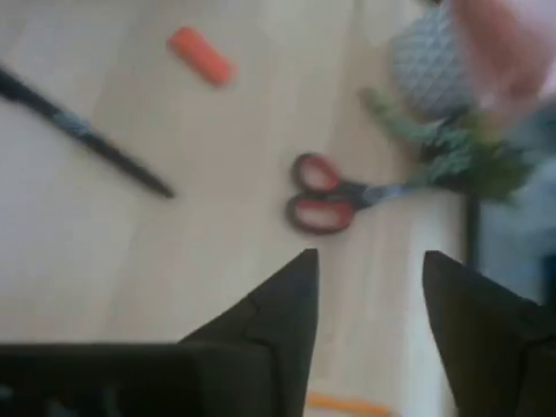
Which direction, left or right, in the camera's frame, would you tell someone to slide the orange eraser @ (187, 42) so it sits level with the gripper side to side?

right

If a printed copy of the photo were rotated by 180 degrees once, where would the black pen @ (1, 82) be, left or right?

right

To tow the black pen @ (1, 82) toward the nearer side edge of the picture, do you pull it right?

no

